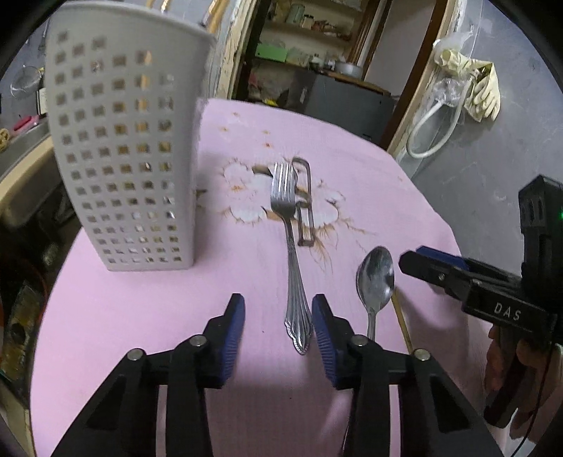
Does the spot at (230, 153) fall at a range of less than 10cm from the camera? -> Nope.
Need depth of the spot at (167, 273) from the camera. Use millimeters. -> 132
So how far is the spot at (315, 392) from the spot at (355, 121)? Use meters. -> 1.211
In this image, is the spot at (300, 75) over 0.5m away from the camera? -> Yep.
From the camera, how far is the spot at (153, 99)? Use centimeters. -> 5.5
